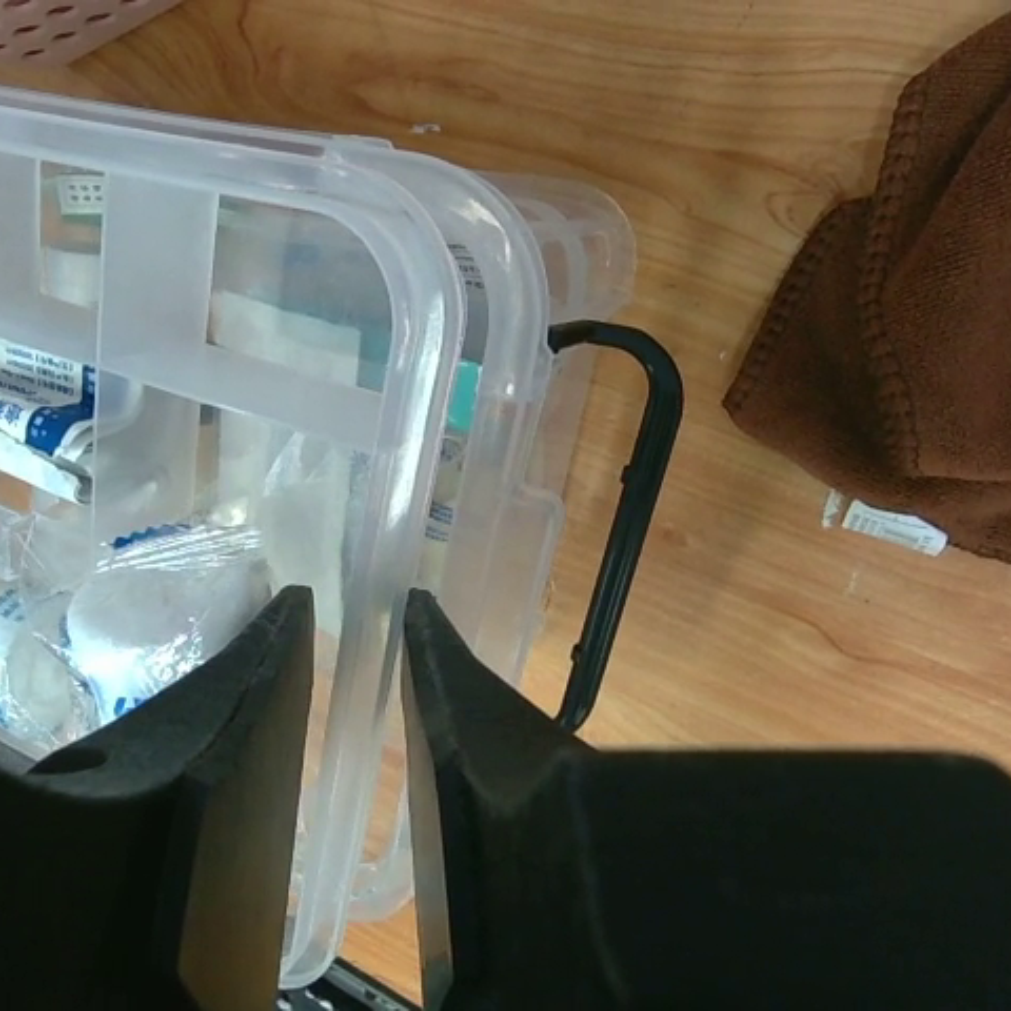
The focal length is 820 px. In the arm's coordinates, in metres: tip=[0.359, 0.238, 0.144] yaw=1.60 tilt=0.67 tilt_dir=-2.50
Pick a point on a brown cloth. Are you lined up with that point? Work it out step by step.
Brown cloth: at (906, 369)
Going straight down, the gripper lands at: (356, 607)
Offset right in the image ≈ 0.091 m
Offset up in the image ≈ 0.036 m
Image right, in the arm's axes = (cos(yaw), sin(yaw)) = (cos(1.60), sin(1.60)) = (-0.029, 1.000)
Image up, in the arm's axes = (-sin(yaw), cos(yaw)) = (-1.000, -0.029)
Move = offset right × image right + offset up × image up = 0.091 × (-0.029, 1.000) + 0.036 × (-1.000, -0.029) = (-0.039, 0.090) m
Goal = tip + move = (0.359, 0.238) + (-0.039, 0.090) = (0.320, 0.328) m
Distance to move = √((-0.039)² + 0.090²) = 0.098 m
Lined up (within 0.02 m)? 0.098 ≥ 0.02, so no
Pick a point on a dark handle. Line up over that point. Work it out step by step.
Dark handle: at (643, 472)
Going straight down, the gripper lands at: (356, 607)
Offset right in the image ≈ 0.040 m
Offset up in the image ≈ 0.015 m
Image right, in the arm's axes = (cos(yaw), sin(yaw)) = (cos(1.60), sin(1.60)) = (-0.029, 1.000)
Image up, in the arm's axes = (-sin(yaw), cos(yaw)) = (-1.000, -0.029)
Move = offset right × image right + offset up × image up = 0.040 × (-0.029, 1.000) + 0.015 × (-1.000, -0.029) = (-0.016, 0.040) m
Goal = tip + move = (0.359, 0.238) + (-0.016, 0.040) = (0.343, 0.278) m
Distance to move = √((-0.016)² + 0.040²) = 0.043 m
Lined up before the move (within 0.02 m)? 0.043 ≥ 0.02, so no
